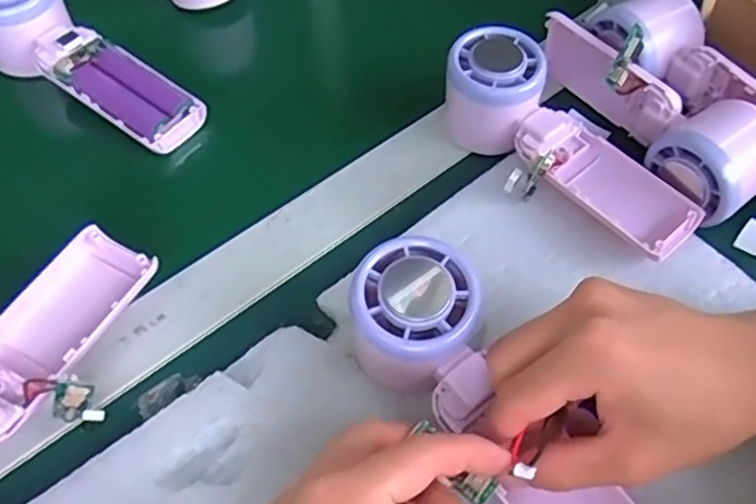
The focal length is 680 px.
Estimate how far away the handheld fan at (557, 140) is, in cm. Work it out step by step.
Endpoints: (452, 45), (702, 218)
True size ~ 16.8 cm
Apparent size = sqrt((702 - 452)**2 + (218 - 45)**2) = 304 px
Depth = focal length * true size / apparent size = 680 * 16.8 / 304 = 37.6 cm
